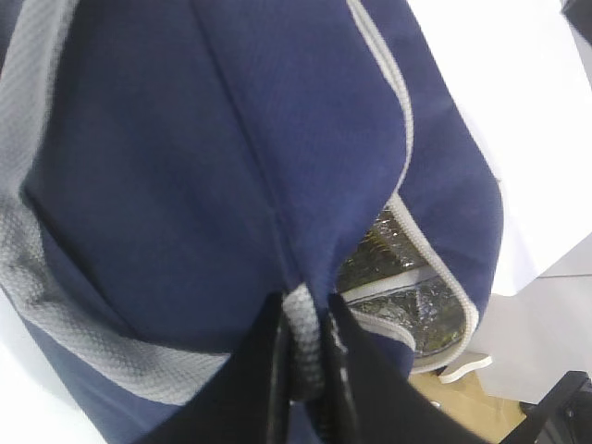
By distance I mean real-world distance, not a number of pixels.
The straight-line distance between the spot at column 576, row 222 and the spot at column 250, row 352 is 71.7 centimetres.
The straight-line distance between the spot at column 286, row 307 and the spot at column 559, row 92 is 75.0 centimetres.
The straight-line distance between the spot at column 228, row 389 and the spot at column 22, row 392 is 26.7 centimetres.
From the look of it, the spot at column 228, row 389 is 7.5 centimetres from the camera.
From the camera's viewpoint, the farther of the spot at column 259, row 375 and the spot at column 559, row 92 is the spot at column 559, row 92.
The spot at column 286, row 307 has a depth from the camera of 10.5 centimetres.
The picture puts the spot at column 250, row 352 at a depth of 8.7 centimetres.
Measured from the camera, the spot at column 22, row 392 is 27.7 centimetres away.
